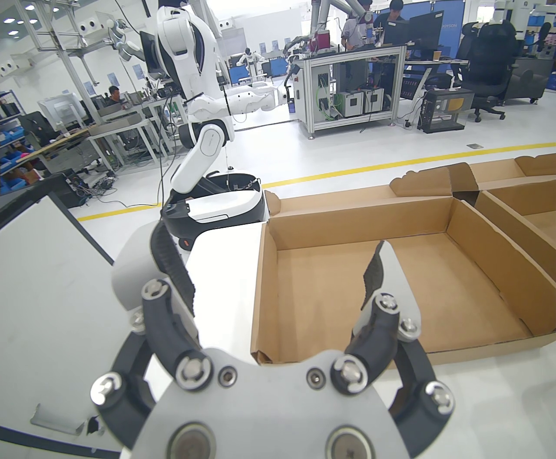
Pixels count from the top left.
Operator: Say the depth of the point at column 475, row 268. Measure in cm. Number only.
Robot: 28.4
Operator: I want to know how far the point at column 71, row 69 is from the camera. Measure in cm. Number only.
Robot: 259.0
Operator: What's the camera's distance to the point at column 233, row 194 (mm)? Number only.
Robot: 1387
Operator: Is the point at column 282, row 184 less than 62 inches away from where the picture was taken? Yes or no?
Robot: No.
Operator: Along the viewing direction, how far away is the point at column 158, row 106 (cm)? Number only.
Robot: 306.7
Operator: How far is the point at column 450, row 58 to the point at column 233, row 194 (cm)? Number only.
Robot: 333.1
